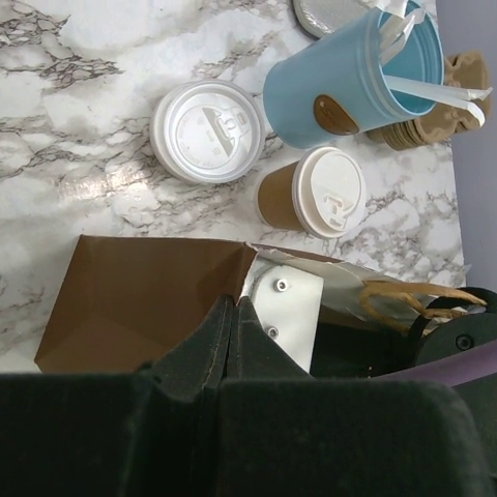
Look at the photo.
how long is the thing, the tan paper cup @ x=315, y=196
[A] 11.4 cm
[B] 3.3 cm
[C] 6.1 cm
A
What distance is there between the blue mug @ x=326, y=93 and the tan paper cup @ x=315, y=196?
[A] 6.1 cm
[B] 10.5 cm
B
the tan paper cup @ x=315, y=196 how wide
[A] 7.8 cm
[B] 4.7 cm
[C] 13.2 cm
A
